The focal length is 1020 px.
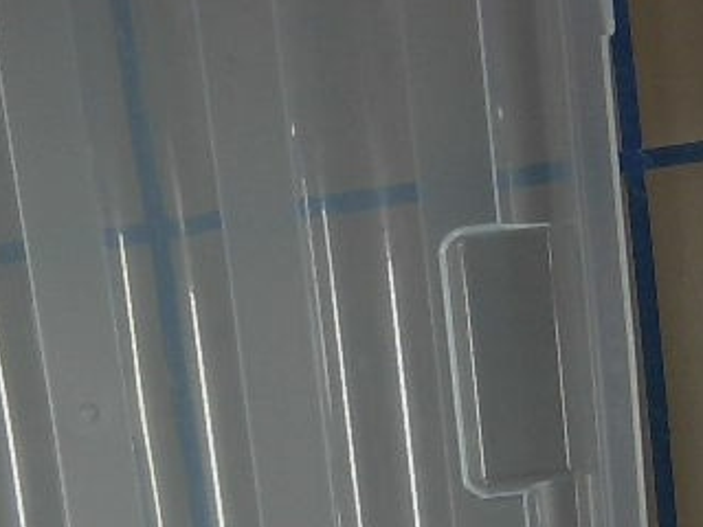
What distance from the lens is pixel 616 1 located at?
0.518 m

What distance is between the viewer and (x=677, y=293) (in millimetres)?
531

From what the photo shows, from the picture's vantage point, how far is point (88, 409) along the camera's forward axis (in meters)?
0.455

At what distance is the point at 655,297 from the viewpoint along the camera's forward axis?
0.530 meters
